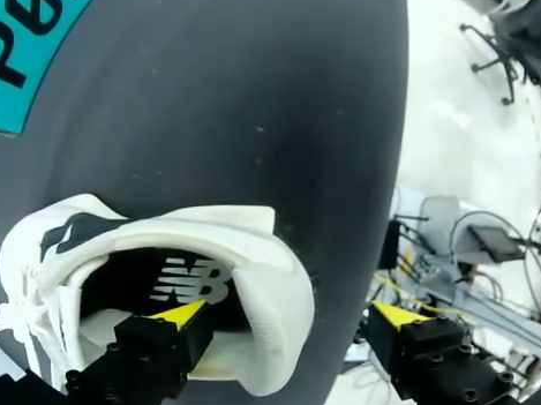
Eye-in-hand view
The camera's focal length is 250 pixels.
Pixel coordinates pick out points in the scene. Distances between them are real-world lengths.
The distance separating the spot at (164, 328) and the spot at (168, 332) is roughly 0.3 cm.
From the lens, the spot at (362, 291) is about 18.9 cm away.
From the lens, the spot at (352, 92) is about 18.4 cm away.
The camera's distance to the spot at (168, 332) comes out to 7.1 cm.
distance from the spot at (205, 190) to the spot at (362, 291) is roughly 15.3 cm
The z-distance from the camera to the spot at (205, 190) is 17.7 cm.
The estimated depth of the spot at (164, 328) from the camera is 7.3 cm.
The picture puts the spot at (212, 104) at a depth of 17.6 cm.
